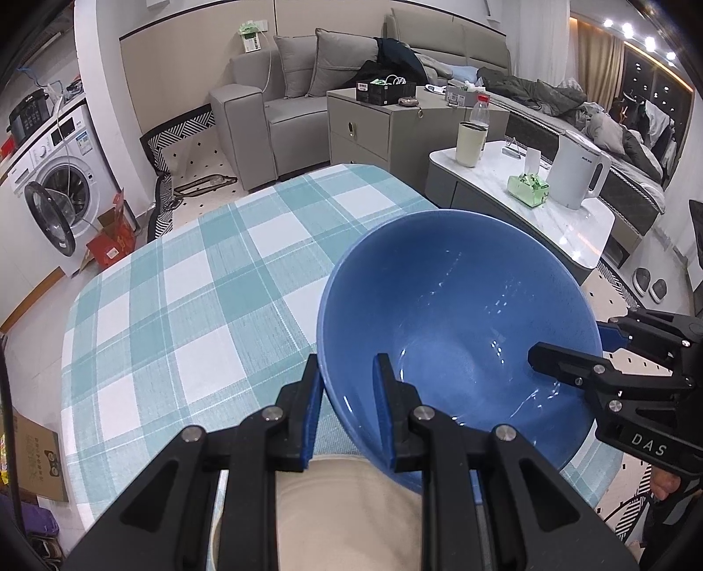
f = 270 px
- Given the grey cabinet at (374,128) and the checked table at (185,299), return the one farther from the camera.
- The grey cabinet
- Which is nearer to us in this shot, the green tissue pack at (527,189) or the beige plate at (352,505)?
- The beige plate
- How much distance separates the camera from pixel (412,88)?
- ~27.6 inches
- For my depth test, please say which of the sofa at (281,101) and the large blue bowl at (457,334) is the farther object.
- The sofa
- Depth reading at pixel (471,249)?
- ~6.9 inches
